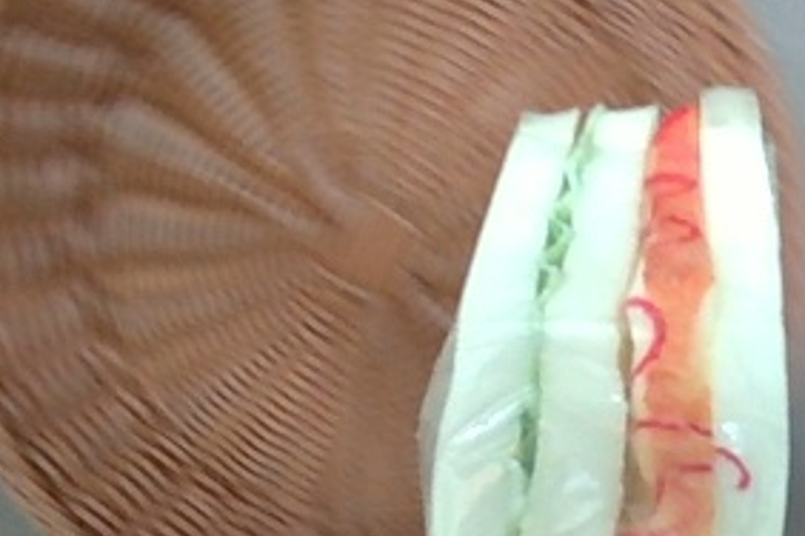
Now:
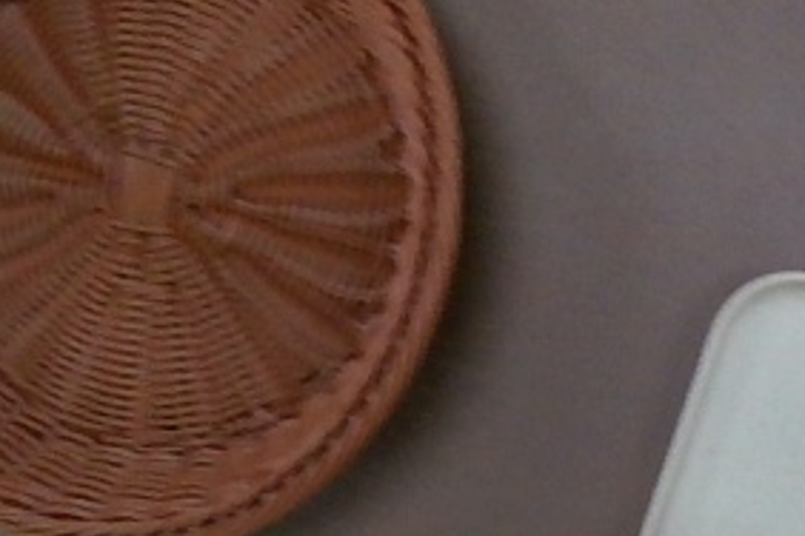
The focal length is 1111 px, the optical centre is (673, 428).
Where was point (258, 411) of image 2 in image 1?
hidden
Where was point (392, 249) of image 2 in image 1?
hidden
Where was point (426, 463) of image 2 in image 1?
out of view
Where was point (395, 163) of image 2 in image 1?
hidden
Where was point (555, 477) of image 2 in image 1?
out of view
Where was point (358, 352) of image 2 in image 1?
hidden
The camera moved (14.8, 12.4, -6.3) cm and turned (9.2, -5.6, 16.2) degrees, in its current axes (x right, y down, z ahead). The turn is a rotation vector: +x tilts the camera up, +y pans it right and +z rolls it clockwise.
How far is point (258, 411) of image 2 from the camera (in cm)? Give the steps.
Match in image 1: hidden, so can't triangulate
Estimated depth ≈ 46.0 cm
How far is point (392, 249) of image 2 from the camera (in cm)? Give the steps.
Match in image 1: hidden, so can't triangulate
Estimated depth ≈ 44.8 cm
